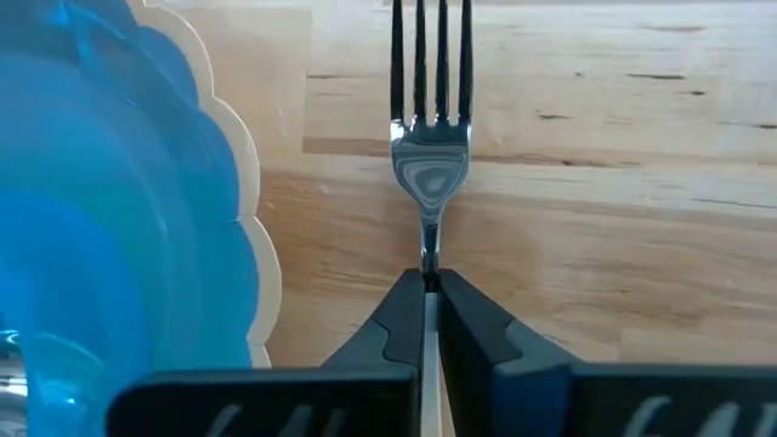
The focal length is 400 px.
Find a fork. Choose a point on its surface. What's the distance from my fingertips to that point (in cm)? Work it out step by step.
Where the fingertips would meet: at (433, 287), depth ≈ 10.9 cm
Fork: at (430, 146), depth ≈ 11.0 cm
Forward = object depth − fingertip depth = 11.0 − 10.9 = 0.1 cm
Right of the fingertips ≈ -0.1 cm
Down from the fingertips ≈ -3.9 cm
Straight-line distance = √(forward² + right² + down²) = √(0.1² + (-0.1)² + (-3.9)²) = 3.9 cm
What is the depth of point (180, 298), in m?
0.135
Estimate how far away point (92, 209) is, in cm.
14.1
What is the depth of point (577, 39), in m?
0.129
